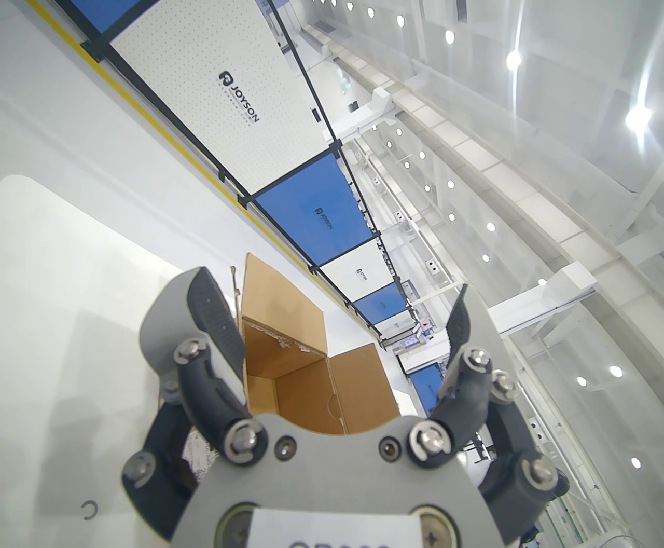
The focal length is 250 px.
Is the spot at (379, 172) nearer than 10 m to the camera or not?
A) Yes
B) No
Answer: A
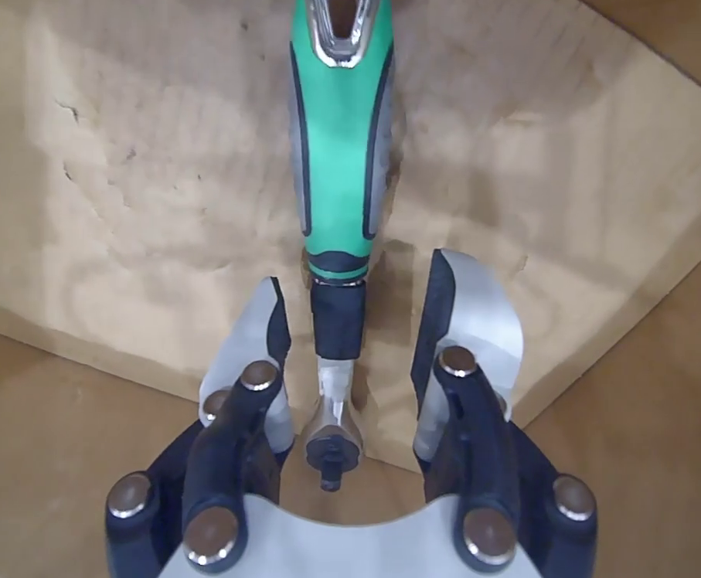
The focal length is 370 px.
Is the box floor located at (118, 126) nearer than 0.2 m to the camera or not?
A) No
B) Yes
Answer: B
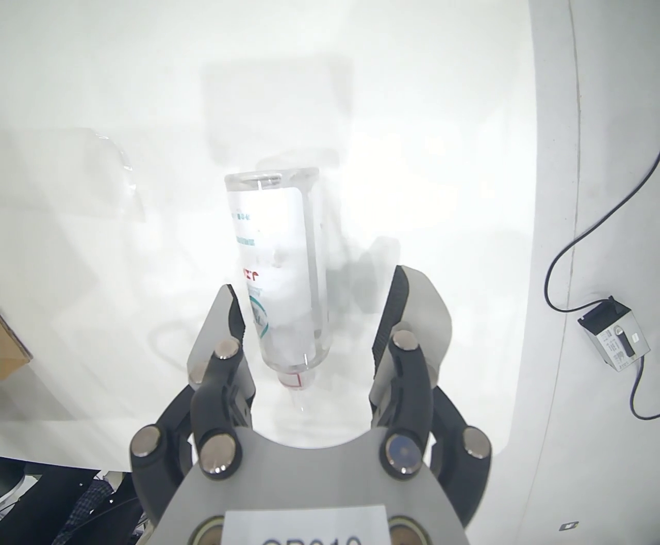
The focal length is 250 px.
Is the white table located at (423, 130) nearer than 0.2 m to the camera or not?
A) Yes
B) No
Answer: A
